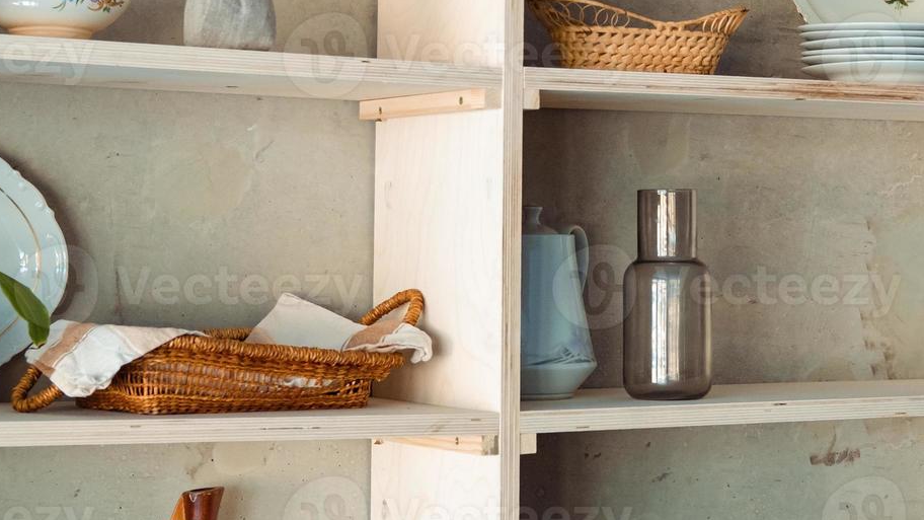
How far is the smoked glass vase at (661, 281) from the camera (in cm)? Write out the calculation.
Edge pixels: (668, 188), (666, 400)
Real span ~ 27.0 cm
Span in pixels = sqrt((668 - 666)**2 + (400 - 188)**2) = 212 px
Focal length ~ 1580 px
Depth = focal length * real span / span in pixels = 1580 * 27.0 / 212 = 201.2 cm
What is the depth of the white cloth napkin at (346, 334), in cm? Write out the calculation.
Edge pixels: (250, 331), (433, 353)
Real span ~ 23.3 cm
Span in pixels = sqrt((433 - 250)**2 + (353 - 331)**2) = 184 px
Depth = focal length * real span / span in pixels = 1580 * 23.3 / 184 = 200.1 cm
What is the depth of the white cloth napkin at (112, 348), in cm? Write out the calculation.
Edge pixels: (53, 324), (201, 333)
Real span ~ 16.1 cm
Span in pixels = sqrt((201 - 53)**2 + (333 - 324)**2) = 148 px
Depth = focal length * real span / span in pixels = 1580 * 16.1 / 148 = 171.9 cm
